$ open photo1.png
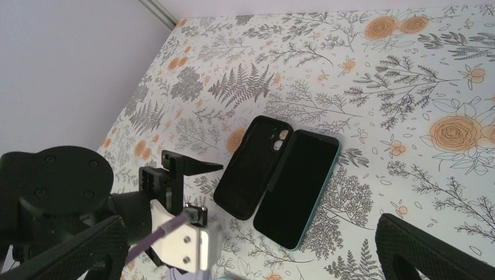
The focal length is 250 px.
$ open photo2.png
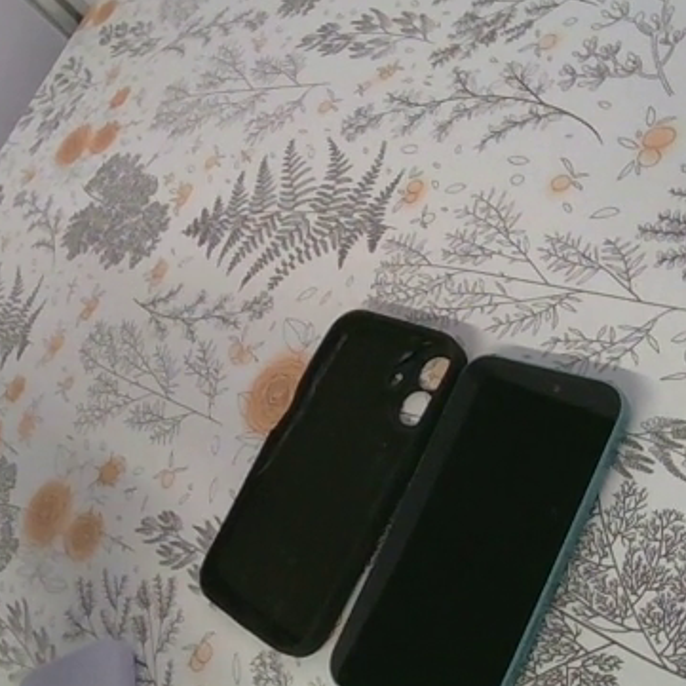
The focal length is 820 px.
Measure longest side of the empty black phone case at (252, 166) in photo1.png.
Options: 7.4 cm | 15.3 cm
15.3 cm

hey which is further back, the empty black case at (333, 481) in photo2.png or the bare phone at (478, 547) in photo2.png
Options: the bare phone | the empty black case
the empty black case

